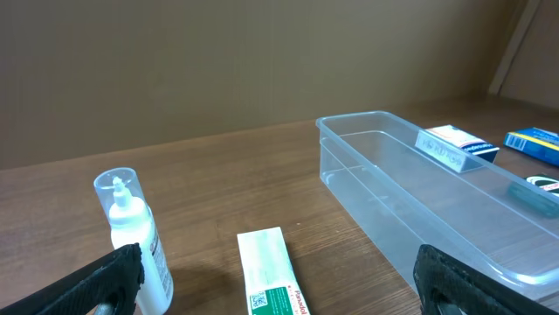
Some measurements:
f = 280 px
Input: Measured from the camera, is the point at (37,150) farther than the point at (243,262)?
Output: Yes.
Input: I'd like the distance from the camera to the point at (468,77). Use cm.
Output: ~86.6 cm.
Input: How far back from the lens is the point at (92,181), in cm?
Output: ~46.1 cm.
